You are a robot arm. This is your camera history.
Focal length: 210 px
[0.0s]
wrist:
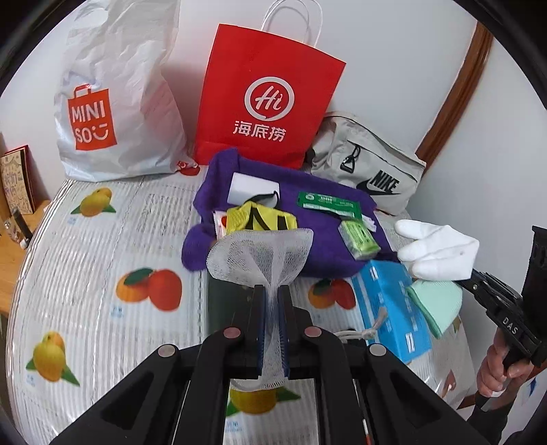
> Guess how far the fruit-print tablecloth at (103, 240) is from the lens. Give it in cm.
21.9
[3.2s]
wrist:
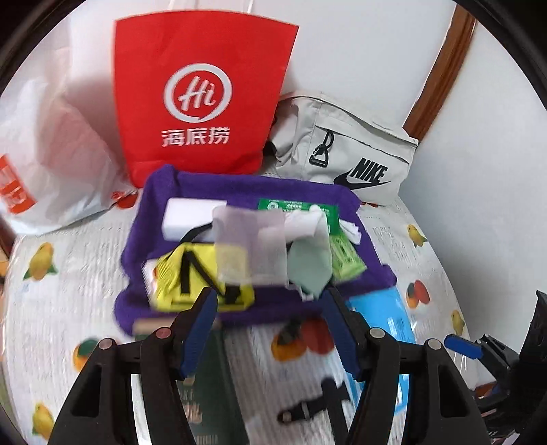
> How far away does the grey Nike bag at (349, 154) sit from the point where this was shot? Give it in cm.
32.4
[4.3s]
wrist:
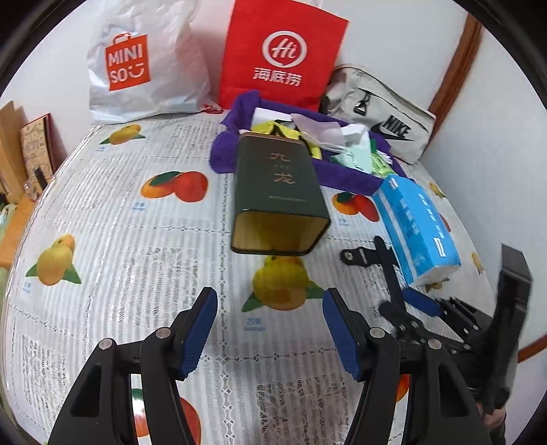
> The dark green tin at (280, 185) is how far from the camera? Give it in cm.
17.0
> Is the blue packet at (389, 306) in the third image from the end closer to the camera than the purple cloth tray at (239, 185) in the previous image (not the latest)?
Yes.
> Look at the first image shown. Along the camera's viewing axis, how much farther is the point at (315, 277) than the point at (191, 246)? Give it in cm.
7.1
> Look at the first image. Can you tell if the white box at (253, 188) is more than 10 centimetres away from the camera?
Yes.
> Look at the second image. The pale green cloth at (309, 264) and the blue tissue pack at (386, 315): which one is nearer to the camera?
blue tissue pack
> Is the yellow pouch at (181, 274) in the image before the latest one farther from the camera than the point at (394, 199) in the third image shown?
No.
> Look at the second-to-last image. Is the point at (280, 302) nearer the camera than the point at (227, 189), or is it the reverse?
point at (280, 302)
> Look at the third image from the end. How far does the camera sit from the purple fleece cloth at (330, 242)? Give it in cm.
34.6
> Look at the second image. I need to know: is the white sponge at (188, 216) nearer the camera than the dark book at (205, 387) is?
No.
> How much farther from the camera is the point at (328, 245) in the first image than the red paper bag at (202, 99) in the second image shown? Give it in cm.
12.7
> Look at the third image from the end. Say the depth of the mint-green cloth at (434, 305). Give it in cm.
16.1
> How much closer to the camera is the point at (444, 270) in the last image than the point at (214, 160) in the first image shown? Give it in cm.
14.1
